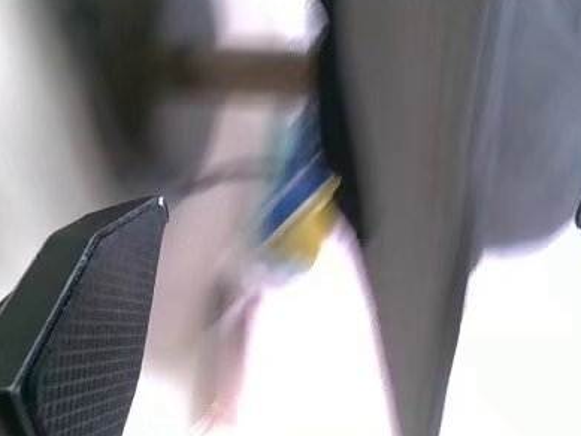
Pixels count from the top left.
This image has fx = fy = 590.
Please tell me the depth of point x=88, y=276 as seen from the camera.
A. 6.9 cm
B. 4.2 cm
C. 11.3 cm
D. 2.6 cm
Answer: A.
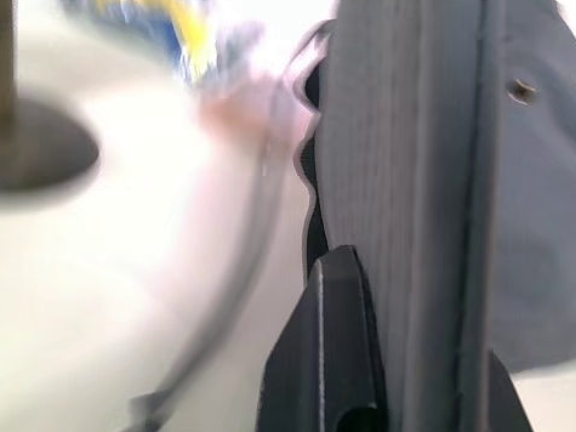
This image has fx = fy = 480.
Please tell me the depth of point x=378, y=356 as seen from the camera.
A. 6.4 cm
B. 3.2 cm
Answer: A.
